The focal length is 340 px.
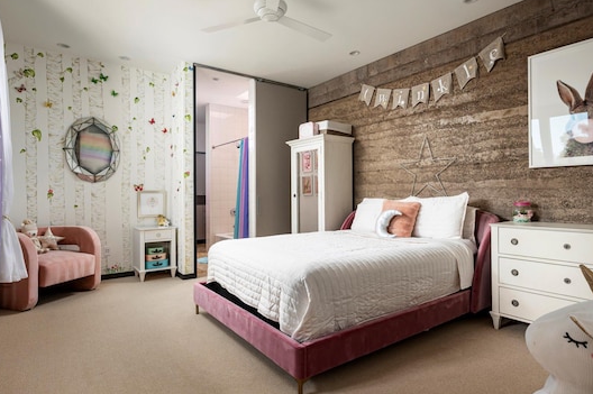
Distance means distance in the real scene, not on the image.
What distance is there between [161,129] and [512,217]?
419cm

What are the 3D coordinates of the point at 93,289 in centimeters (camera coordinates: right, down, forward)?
(-222, 101, 371)

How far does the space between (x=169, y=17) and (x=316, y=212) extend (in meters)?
2.65

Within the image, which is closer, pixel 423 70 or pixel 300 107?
pixel 423 70

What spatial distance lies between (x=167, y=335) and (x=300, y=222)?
2368 mm

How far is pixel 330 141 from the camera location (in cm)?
421

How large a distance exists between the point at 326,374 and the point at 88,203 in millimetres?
3542

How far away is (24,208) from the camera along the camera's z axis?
370cm

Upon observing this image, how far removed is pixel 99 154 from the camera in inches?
163

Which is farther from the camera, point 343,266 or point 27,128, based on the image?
point 27,128

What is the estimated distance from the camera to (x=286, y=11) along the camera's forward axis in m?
3.00

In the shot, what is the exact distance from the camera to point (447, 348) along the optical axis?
227cm

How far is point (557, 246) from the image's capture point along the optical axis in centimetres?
227

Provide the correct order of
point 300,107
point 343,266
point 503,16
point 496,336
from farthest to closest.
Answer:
point 300,107 > point 503,16 > point 496,336 > point 343,266

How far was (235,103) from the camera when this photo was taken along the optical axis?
6.18 meters

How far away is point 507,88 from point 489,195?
955mm

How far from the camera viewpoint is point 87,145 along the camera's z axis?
405 cm

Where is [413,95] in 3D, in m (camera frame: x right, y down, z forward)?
(1.28, -1.10, 3.64)

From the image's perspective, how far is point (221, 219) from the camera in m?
6.39

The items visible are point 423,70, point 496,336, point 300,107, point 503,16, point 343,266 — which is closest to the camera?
point 343,266

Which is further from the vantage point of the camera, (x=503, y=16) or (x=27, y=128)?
(x=27, y=128)

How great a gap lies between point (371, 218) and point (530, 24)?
7.19 feet

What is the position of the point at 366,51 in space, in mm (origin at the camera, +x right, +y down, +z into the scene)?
(805, -1673, 3825)
